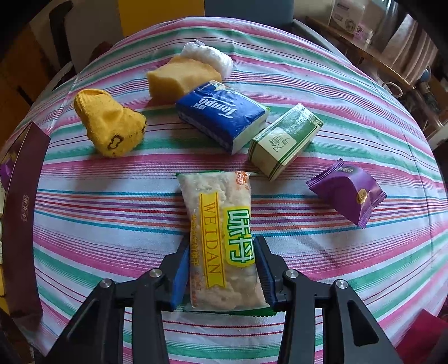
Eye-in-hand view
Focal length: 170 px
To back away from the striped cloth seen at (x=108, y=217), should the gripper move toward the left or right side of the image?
Right.

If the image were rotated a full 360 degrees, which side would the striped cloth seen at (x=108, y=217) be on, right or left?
Left.

